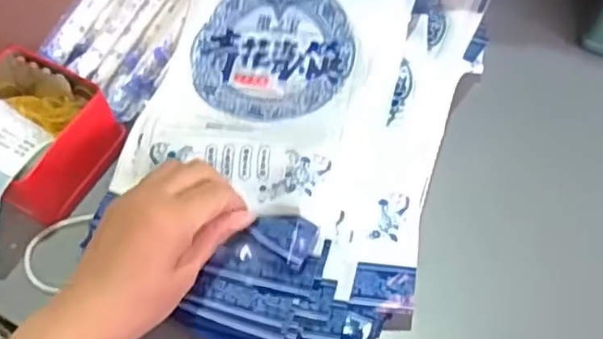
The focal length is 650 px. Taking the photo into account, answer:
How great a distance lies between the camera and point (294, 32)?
1.671 ft

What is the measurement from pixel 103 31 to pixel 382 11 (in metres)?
0.23

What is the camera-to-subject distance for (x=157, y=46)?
0.52 metres

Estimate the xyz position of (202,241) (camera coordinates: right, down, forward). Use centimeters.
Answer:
(-6.1, 4.4, 39.7)

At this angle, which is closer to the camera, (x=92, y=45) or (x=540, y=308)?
(x=92, y=45)

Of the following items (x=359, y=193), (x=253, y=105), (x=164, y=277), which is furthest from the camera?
(x=253, y=105)

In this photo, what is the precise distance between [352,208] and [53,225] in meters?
0.22

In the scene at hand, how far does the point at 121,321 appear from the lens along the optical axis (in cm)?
35.8

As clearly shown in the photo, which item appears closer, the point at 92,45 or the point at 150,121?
the point at 150,121

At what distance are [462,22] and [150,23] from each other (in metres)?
0.26

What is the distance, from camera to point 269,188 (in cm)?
43.7

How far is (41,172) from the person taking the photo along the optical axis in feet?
1.46

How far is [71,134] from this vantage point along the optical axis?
1.489 ft

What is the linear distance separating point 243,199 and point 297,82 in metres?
0.11

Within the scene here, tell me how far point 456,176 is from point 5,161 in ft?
1.38

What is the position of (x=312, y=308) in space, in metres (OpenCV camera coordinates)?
(0.007, 0.087, 0.403)

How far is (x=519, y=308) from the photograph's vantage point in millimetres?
648

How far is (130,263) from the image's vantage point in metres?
0.36

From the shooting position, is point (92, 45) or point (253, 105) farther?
point (92, 45)

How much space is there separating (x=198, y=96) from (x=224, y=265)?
0.449ft

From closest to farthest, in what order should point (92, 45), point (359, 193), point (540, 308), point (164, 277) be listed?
point (164, 277)
point (359, 193)
point (92, 45)
point (540, 308)

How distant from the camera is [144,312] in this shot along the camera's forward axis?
365mm

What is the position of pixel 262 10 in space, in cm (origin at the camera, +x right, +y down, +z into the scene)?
(-3.1, -12.7, 51.6)
